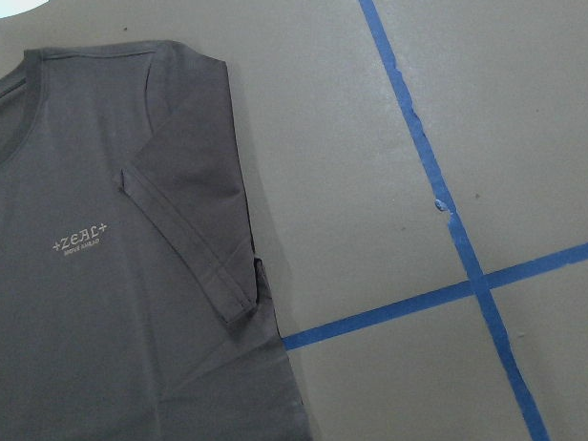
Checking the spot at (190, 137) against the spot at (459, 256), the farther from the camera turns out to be the spot at (190, 137).
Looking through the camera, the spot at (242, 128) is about 367 millimetres away.
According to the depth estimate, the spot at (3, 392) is 363 millimetres from the camera.
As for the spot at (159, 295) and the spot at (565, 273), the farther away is the spot at (159, 295).
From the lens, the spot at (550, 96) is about 309 millimetres away.
